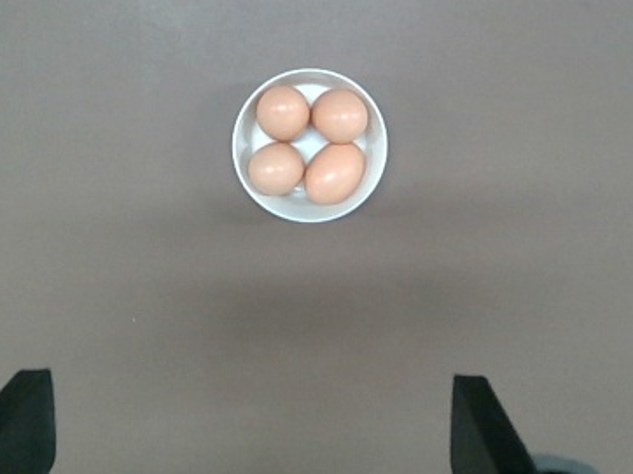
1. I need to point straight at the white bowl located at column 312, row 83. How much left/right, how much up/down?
Right by 2.2 cm / up by 6.3 cm.
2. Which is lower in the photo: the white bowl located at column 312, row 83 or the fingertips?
The fingertips.
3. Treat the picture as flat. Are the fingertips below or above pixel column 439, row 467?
Above.
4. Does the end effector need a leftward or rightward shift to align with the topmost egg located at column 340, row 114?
Right.
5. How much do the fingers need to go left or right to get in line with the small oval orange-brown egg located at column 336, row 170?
Right by 4.0 cm.
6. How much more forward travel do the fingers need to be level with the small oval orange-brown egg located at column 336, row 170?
36.2 cm.
